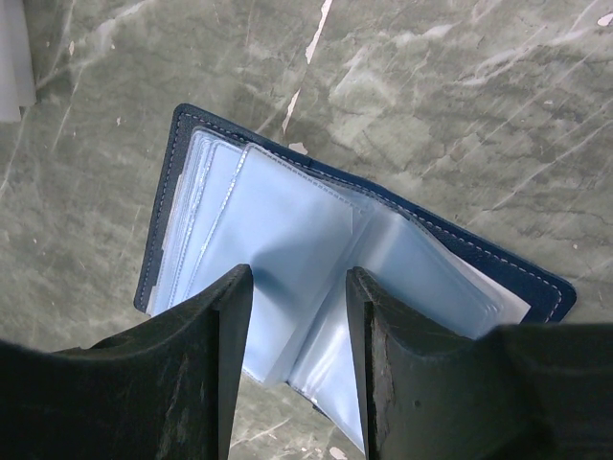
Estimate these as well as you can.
(1) From the camera, how far is the point at <25, 103>? (Unit: mm)
Solution: 223 mm
(2) Is the point at <439, 137> farther from the camera than the point at <37, 310>?
Solution: no
(3) Range to the point at <556, 153>? (Unit: mm)
Solution: 117 mm
(4) Is it the case that the point at <23, 383> lies farther from the camera than the point at <514, 288>?
Solution: no
